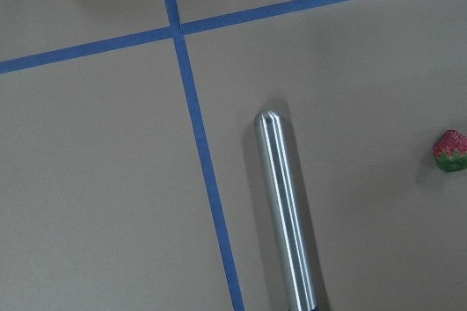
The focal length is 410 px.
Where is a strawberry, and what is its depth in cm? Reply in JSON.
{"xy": [454, 153], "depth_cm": 34.3}
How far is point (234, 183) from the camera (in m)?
0.36
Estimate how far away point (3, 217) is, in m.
0.35
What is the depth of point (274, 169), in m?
0.35
